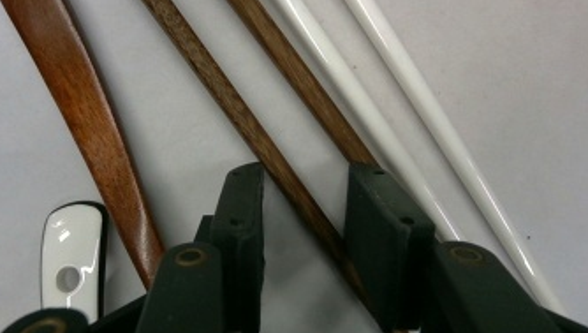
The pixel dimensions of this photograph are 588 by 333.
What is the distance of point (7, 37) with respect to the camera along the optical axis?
0.105 m

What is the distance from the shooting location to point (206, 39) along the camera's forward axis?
109mm

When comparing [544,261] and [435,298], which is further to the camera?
[544,261]

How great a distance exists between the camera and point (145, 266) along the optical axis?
98 mm

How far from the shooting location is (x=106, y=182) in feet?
0.325

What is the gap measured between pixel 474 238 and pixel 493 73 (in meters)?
0.049

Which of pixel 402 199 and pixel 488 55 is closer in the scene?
pixel 402 199

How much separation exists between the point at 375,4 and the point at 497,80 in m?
0.042

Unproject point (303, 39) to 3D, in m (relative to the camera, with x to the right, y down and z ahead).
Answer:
(0.003, -0.036, 0.110)

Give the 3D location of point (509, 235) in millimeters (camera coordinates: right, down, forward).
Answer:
(63, 20, 114)

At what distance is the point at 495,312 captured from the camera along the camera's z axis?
5.1cm

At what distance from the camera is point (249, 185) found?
8.6 cm

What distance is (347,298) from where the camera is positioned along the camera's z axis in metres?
0.110

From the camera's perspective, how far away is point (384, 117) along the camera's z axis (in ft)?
0.367

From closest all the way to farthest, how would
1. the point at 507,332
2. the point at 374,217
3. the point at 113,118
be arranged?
1. the point at 507,332
2. the point at 374,217
3. the point at 113,118

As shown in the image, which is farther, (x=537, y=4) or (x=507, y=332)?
(x=537, y=4)

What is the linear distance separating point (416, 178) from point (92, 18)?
104mm

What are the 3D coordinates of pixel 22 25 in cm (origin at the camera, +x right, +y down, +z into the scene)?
(-7.3, -3.8, 9.9)

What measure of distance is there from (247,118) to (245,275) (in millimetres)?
50

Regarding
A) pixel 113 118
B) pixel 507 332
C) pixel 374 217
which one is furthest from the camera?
pixel 113 118

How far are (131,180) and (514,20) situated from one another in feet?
0.389

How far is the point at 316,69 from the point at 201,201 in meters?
0.050

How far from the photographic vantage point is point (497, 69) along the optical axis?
114mm
